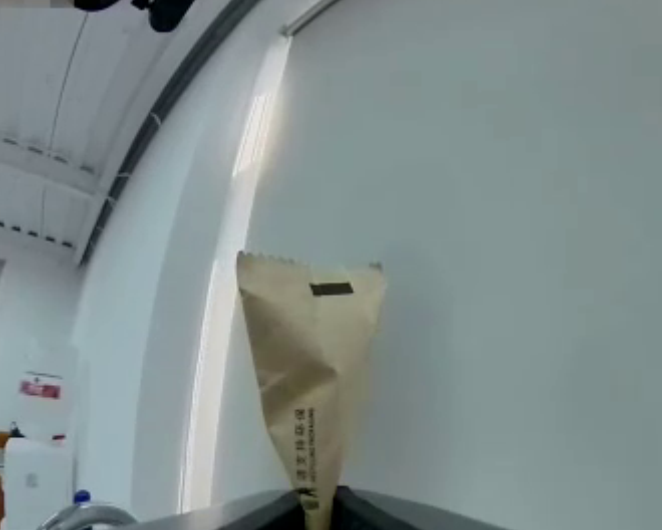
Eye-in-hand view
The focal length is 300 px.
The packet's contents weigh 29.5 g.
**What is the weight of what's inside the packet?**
29.5 g

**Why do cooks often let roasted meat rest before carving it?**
So it keeps its juices

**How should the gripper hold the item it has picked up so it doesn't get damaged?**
Gently, without crushing it

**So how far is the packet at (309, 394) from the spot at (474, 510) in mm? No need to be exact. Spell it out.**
Two hundred seventy-two millimetres.

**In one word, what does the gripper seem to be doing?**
Holding

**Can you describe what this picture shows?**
A gripper holds up a tan paper packet with dark printing in front of a plain pale surface, with part of a white room visible on the left.

